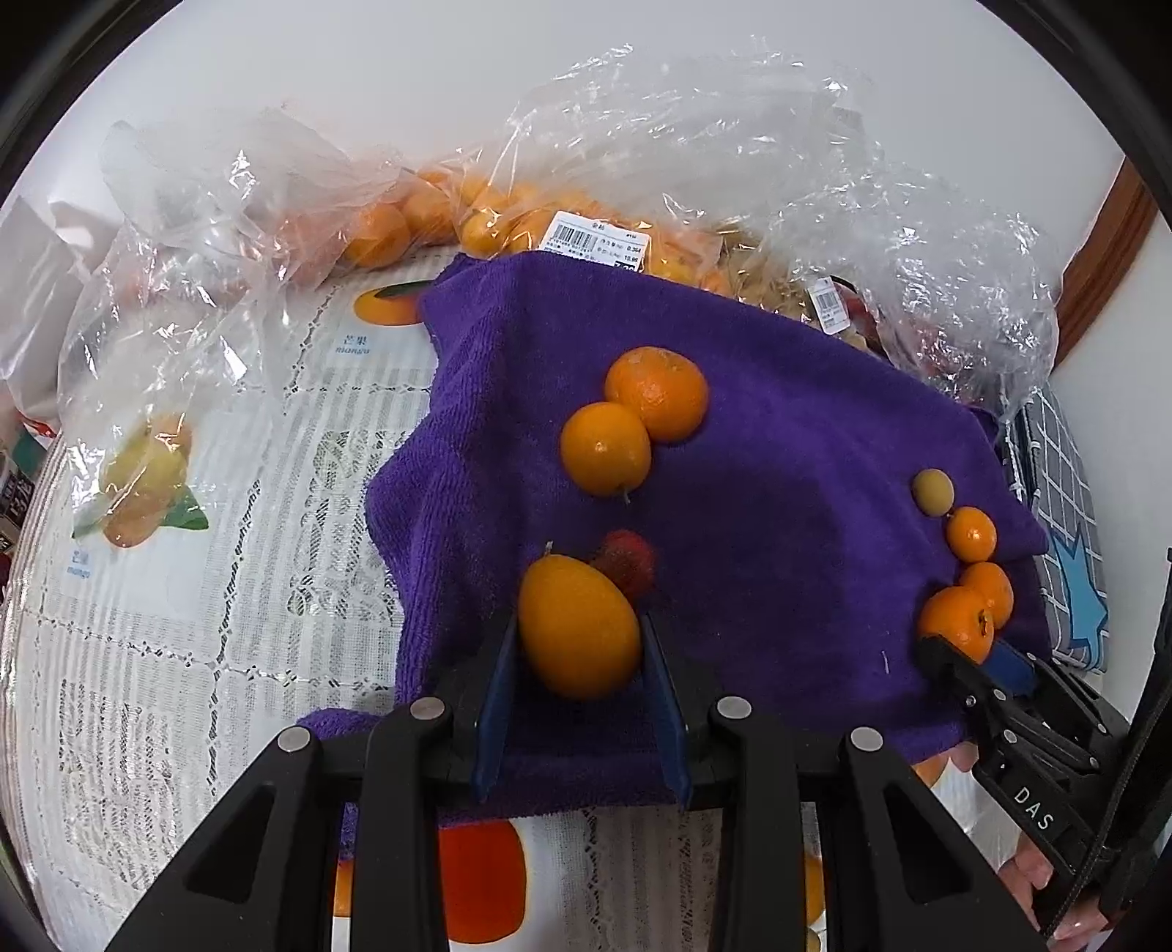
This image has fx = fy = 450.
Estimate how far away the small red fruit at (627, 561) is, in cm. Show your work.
Real size ≈ 2.0 cm
Opposite edges: (604, 539), (652, 584)
Size in the image = √((652 − 604)² + (584 − 539)²) = 66 px
Distance = focal length × real size / size in the image = 450 × 2.0 / 66 = 13.6 cm
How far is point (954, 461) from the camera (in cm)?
22.6
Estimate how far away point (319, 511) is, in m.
0.144
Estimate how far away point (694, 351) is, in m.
0.208
